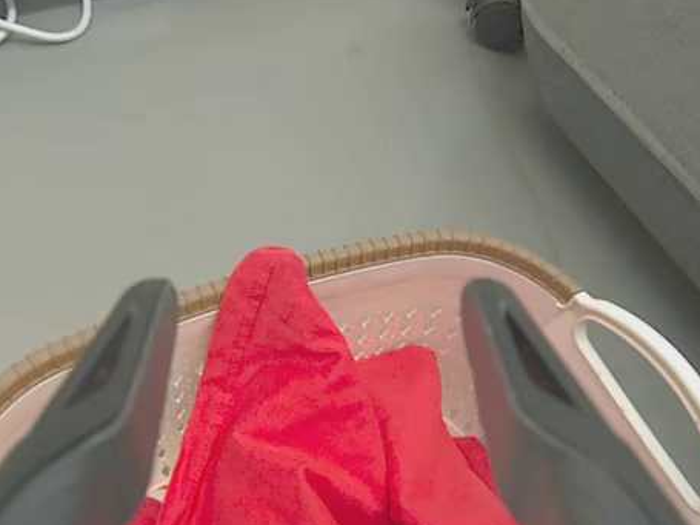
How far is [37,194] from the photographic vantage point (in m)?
0.54

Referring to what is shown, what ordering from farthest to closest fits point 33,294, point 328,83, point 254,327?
1. point 328,83
2. point 33,294
3. point 254,327

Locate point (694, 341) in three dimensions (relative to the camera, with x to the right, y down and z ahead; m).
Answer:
(0.245, 0.055, 0.532)

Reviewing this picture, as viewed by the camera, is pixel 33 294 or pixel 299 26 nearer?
pixel 33 294

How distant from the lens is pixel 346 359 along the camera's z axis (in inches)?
12.30

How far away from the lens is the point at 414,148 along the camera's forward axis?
24.21 inches

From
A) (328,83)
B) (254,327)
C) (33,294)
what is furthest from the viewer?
(328,83)

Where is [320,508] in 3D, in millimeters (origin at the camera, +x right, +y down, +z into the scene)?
(-10, 93, 286)

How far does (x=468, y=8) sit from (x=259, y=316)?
0.48 metres

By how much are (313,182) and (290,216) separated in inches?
1.54

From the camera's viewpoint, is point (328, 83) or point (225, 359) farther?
point (328, 83)

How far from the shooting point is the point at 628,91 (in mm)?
471

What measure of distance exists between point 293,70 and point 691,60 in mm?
335

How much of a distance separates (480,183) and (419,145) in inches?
2.38

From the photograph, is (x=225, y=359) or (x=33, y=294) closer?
(x=225, y=359)

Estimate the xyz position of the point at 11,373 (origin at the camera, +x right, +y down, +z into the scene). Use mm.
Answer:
(-130, 43, 288)

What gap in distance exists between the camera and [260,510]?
29.1cm

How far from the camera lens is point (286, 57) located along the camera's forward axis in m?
0.66

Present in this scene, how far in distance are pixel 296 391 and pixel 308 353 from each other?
1.7 centimetres

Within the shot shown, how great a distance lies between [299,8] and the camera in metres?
0.70

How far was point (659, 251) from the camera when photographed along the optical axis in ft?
1.90

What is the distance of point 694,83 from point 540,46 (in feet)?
0.46

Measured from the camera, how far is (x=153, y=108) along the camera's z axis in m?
0.60
